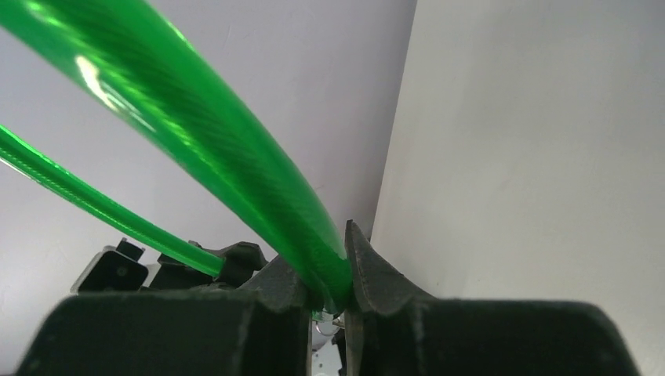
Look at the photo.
Identify the one closer to the camera: the point at (295,19) or the point at (373,232).
point at (295,19)
Relative to the camera, is the point at (149,150) nearer than the point at (528,47)?
No.
What is the depth value of the point at (194,186) (cm)? Digits only.
65.3
Quick check: how far is the point at (287,39) from the point at (295,19) (cm)? Digits only.
4.0
Please report the distance between the lens and the point at (287,39). [cm] Digits only.
63.8
Give me the range from the camera to the point at (356,18). [cm] Digits only.
67.0
what's the real distance the point at (149,150) to the point at (528,47)
[cm] Digits only.
61.5
